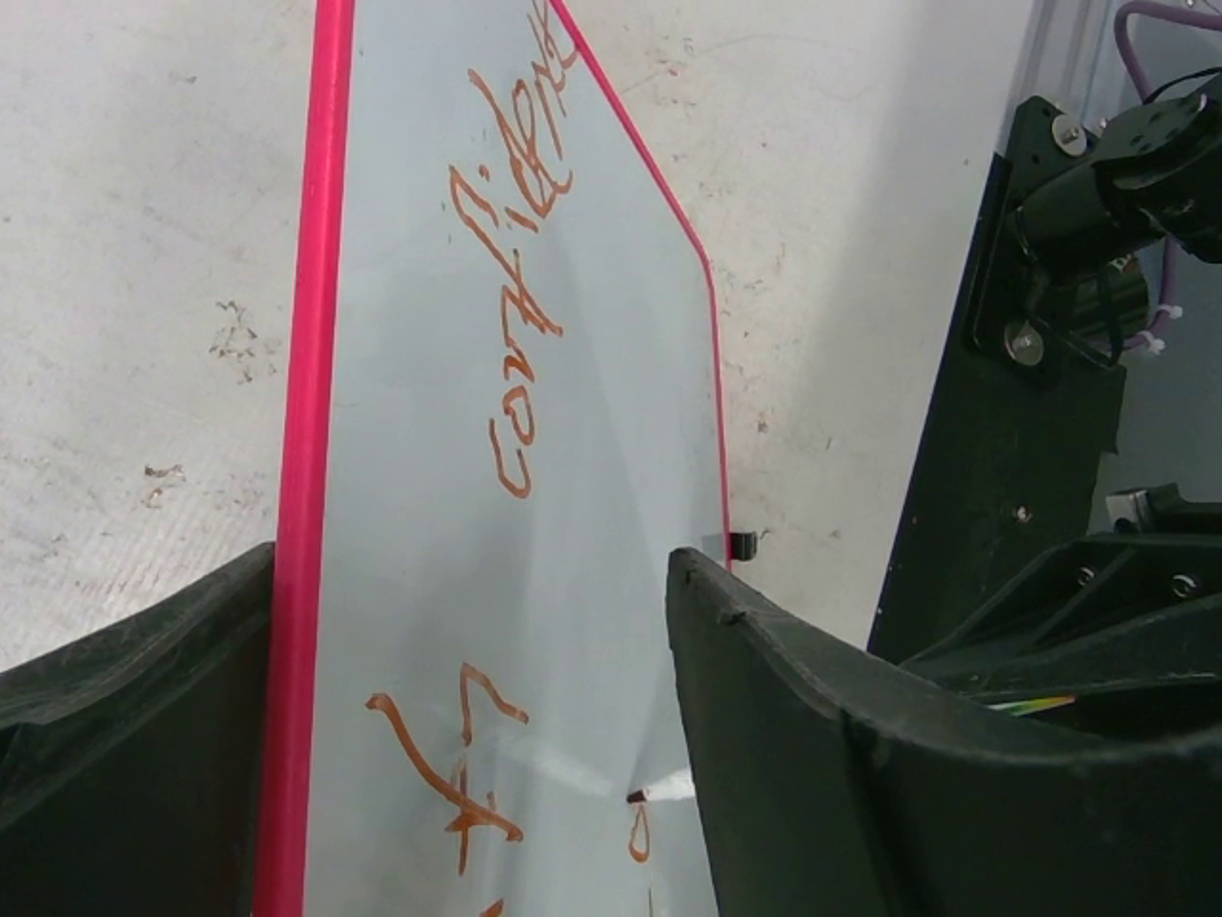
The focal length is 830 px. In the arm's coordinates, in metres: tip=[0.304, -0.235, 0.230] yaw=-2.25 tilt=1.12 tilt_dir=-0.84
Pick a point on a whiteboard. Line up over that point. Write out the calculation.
Whiteboard: pixel (505, 434)
Going straight down, the gripper lands at: (455, 571)
Error right in the image ≈ 0.016 m
Error up in the image ≈ 0.035 m
Image right, in the arm's axes = (cos(yaw), sin(yaw)) = (cos(-2.25), sin(-2.25)) = (-0.628, -0.778)
Image up, in the arm's axes = (-sin(yaw), cos(yaw)) = (0.778, -0.628)
Move = error right * image right + error up * image up = 0.016 * (-0.628, -0.778) + 0.035 * (0.778, -0.628) = (0.017, -0.034) m
Target = tip + move = (0.304, -0.235) + (0.017, -0.034) = (0.321, -0.269) m
Distance to move = sqrt(0.017^2 + (-0.034)^2) = 0.038 m
Lined up before the move (within 0.02 m)? 0.038 >= 0.02, so no
